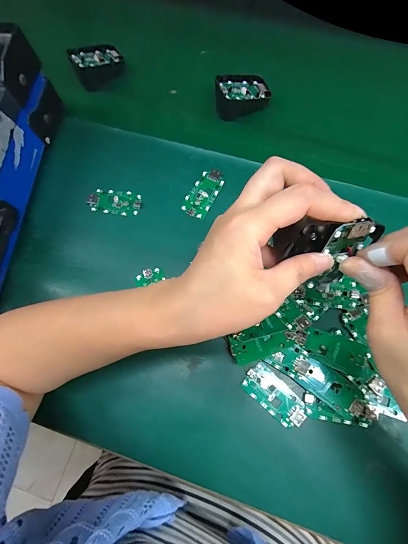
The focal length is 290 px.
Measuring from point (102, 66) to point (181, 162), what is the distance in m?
0.187

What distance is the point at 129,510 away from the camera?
203 mm

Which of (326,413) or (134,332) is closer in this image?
(134,332)

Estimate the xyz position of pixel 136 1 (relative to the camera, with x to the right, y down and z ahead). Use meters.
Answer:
(-0.248, -0.996, 1.077)

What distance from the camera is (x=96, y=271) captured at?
33.1 cm

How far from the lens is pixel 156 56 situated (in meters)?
1.184

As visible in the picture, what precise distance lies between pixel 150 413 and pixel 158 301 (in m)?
0.161

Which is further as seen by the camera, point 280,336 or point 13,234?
point 13,234

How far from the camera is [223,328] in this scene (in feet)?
0.550

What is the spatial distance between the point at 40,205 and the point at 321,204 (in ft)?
1.082

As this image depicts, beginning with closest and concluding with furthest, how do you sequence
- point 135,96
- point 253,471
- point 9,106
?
point 253,471, point 9,106, point 135,96

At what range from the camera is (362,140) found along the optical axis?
1.130 meters

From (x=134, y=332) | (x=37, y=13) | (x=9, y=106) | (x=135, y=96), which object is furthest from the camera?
(x=135, y=96)

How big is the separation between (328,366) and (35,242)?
0.343 meters

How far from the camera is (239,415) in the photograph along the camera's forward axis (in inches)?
10.97

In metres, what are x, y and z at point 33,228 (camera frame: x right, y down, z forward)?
(-0.201, -0.052, 0.345)

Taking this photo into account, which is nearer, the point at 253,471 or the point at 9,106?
the point at 253,471

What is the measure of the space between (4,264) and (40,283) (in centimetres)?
4.1

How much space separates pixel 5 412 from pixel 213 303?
6.73 inches

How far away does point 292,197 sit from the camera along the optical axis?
0.154 meters

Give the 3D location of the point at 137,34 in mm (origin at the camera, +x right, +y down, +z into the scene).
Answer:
(-251, -903, 1111)

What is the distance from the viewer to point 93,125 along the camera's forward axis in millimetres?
381

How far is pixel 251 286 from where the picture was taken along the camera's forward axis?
162mm
